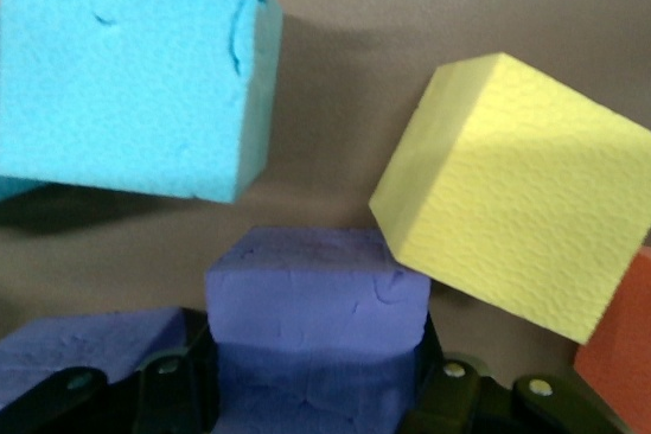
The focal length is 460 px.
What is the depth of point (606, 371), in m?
0.175
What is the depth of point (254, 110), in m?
0.129
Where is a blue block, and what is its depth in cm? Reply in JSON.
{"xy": [136, 88], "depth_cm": 11.1}
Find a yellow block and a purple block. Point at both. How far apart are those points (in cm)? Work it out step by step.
Yellow block: at (521, 192), depth ≈ 11.8 cm
Purple block: at (318, 317), depth ≈ 12.0 cm
Difference in the image plane ≈ 6.1 cm
Depth difference = 12.0 − 11.8 = 0.2 cm
Total distance = √(difference in the image plane² + depth difference²) = √(6.1² + 0.2²) = 6.1 cm
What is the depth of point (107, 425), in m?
0.103
